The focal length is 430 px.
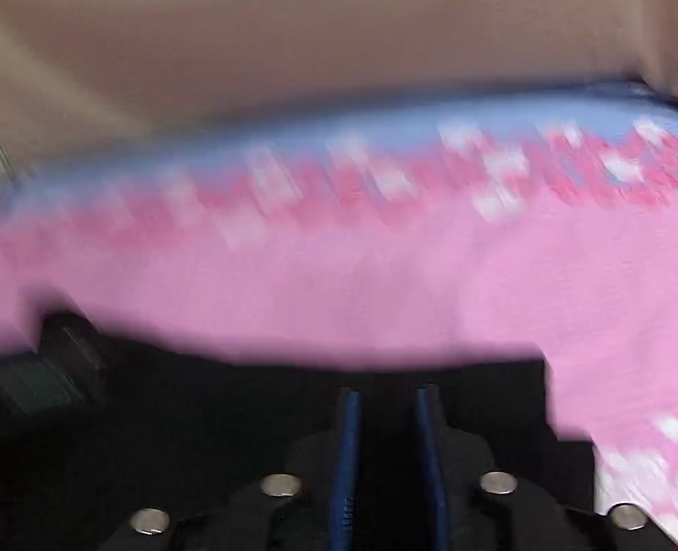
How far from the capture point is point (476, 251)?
25.2 centimetres

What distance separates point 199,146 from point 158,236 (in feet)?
0.621

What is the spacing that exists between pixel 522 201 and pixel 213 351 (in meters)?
0.228

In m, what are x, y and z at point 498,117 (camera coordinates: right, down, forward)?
(0.153, -0.157, 0.380)

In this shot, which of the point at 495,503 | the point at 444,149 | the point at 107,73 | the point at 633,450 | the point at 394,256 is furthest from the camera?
the point at 107,73

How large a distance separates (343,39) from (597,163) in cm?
24.6

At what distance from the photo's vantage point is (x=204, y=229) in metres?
0.340

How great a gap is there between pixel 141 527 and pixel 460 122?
0.410 metres

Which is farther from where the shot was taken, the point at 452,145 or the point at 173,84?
the point at 173,84

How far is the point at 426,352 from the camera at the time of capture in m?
0.203

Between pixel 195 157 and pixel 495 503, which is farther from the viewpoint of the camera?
pixel 195 157

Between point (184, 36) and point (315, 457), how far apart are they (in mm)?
401

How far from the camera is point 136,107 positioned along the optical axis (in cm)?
46.2

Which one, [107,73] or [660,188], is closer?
[660,188]

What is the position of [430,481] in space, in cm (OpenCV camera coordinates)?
(1.8, 4.2, 7.9)

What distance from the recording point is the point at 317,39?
0.347 metres

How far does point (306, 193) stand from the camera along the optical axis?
0.350 m

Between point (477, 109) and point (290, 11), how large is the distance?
8.16 inches

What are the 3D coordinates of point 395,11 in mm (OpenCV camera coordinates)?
(42, -226, 314)

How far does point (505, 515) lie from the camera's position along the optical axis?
6.5 centimetres

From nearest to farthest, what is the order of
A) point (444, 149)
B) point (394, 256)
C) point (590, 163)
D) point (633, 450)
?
1. point (633, 450)
2. point (394, 256)
3. point (590, 163)
4. point (444, 149)

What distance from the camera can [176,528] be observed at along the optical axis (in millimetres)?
68

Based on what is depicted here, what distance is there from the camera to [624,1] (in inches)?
10.51
